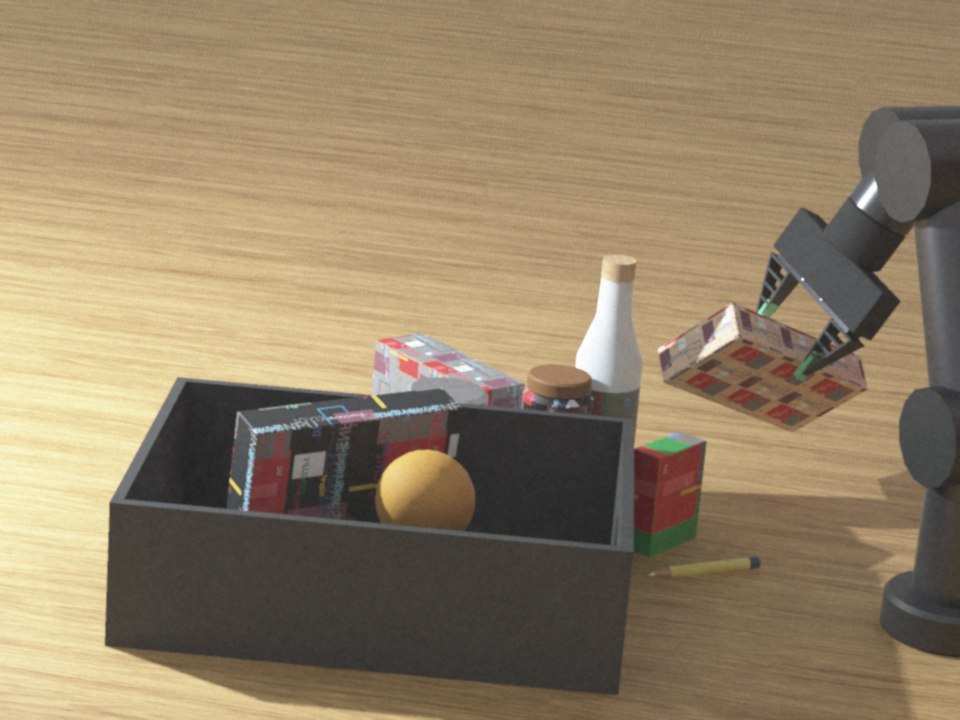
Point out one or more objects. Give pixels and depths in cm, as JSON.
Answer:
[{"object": "box", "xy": [667, 492], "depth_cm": 220.8}]

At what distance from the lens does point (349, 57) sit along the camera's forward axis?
4113 mm

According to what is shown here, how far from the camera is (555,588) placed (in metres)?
1.924

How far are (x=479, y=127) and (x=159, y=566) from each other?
1.863 meters

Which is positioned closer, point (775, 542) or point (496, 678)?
point (496, 678)

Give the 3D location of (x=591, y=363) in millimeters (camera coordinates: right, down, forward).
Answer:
(100, 3, 2271)

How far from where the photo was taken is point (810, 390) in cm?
235.0

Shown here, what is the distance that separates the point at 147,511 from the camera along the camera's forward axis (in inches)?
75.74

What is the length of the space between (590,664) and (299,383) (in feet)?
2.370

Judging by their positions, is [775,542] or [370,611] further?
[775,542]

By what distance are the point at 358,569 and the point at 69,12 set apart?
254.3 centimetres

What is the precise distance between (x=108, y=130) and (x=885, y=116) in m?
1.557

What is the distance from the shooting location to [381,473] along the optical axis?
6.758 ft

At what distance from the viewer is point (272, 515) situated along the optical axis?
192.4cm

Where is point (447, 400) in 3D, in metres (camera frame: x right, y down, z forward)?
(-0.027, 0.033, 2.077)

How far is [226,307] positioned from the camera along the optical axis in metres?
2.800

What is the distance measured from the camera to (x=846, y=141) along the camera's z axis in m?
3.815

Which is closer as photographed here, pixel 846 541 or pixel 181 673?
pixel 181 673
